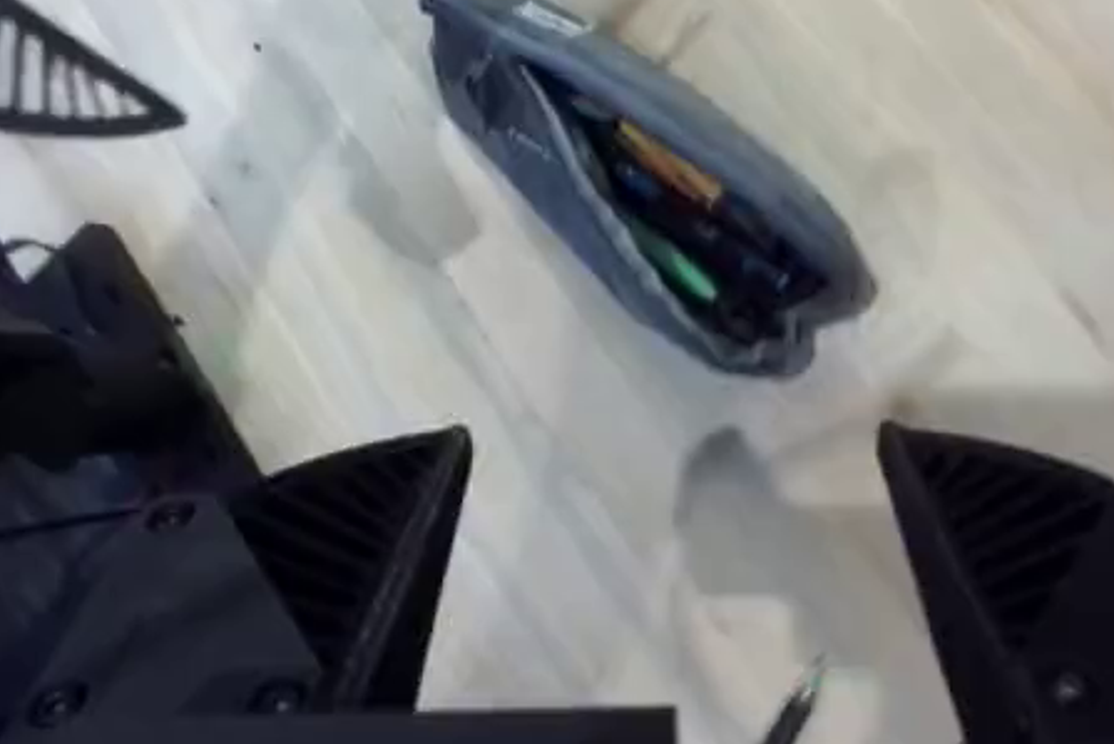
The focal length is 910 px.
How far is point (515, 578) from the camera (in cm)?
45.6
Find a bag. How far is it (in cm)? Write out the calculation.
Position in the image: (652, 185)
Edge pixels: (564, 240), (695, 90)
Span in the image = sqrt((695 - 564)^2 + (240 - 90)^2) = 199 px
Actual span ≈ 9.0 cm
Distance from the camera = focal length * actual span / span in the image = 910 * 9.0 / 199 = 41.2 cm
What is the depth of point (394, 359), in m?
0.475
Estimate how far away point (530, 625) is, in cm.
45.3
